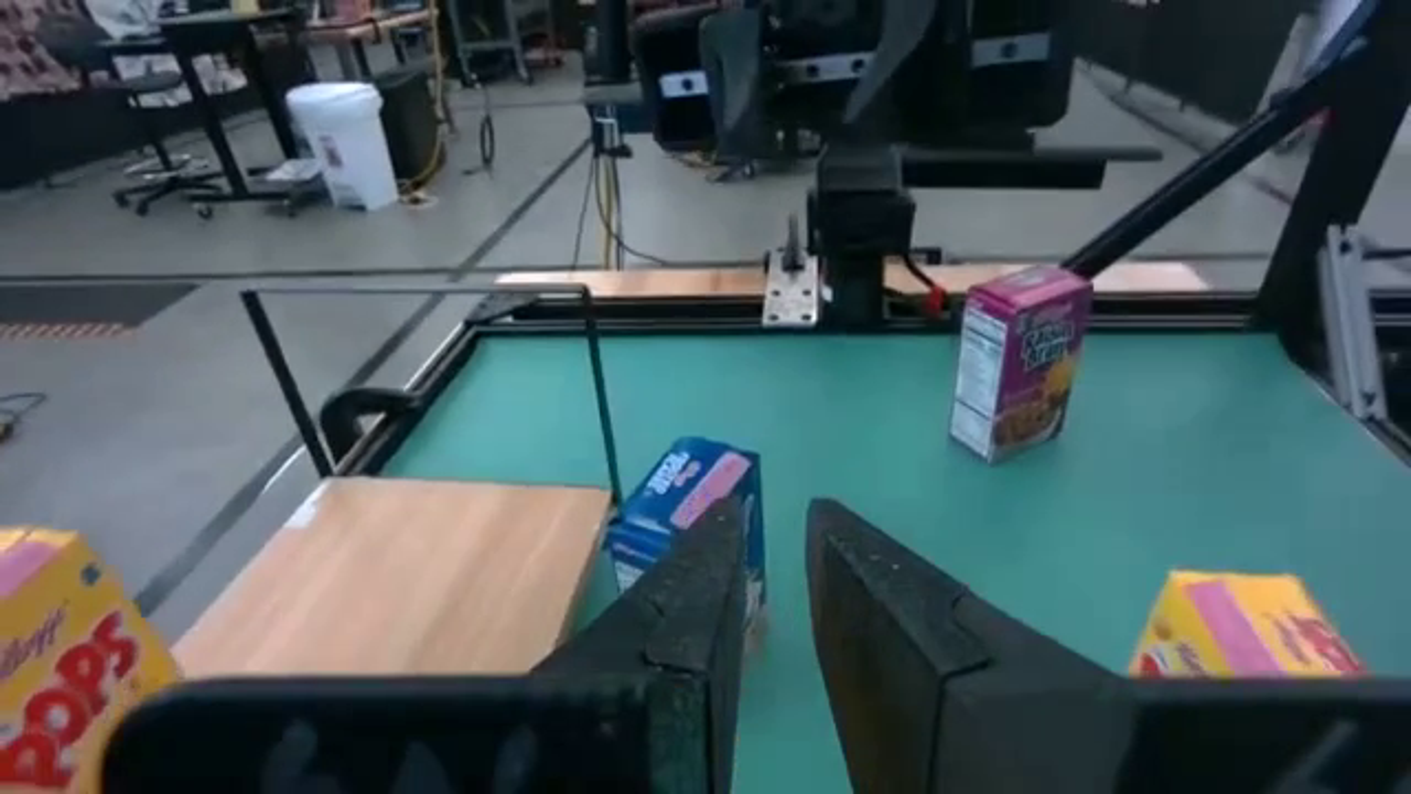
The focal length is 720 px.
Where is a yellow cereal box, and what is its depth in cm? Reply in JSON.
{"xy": [84, 660], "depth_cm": 25.2}
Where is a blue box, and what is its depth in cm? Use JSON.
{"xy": [702, 473], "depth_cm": 31.6}
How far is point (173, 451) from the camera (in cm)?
206.3
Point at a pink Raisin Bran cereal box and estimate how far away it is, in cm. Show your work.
Pixel: (1026, 309)
Endpoints: (992, 462), (1036, 268)
Size in the image = sqrt((1036 - 992)**2 + (462 - 268)**2) = 199 px
Physical size ~ 13.4 cm
Depth = focal length * physical size / size in the image = 720 * 13.4 / 199 = 48.5 cm
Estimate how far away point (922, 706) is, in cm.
6.2
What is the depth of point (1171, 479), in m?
0.475
